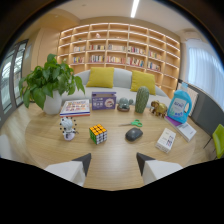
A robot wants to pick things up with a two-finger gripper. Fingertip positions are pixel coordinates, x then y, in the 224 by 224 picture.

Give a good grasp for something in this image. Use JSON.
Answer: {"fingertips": [[129, 129], [141, 140]]}

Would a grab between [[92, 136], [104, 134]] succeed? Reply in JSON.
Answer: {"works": false, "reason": "too_narrow"}

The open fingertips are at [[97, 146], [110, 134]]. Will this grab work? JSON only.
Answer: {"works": false, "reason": "slips"}

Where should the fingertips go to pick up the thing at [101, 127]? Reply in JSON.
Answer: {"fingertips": [[88, 131], [108, 137]]}

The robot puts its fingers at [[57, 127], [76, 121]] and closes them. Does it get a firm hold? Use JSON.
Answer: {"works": true}

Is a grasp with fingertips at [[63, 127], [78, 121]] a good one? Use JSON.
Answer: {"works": false, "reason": "finger_hits_object"}

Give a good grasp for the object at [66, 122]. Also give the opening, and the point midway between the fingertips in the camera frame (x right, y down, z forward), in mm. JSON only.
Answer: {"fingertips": [[59, 127], [74, 121]], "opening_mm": 72, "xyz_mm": [-184, 48, 320]}

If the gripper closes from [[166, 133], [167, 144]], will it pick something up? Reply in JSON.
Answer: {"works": false, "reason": "too_narrow"}

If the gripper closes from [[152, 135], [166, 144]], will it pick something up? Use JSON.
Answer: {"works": false, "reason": "finger_hits_object"}

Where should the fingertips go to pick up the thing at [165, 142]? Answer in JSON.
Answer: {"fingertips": [[159, 136], [172, 144]]}

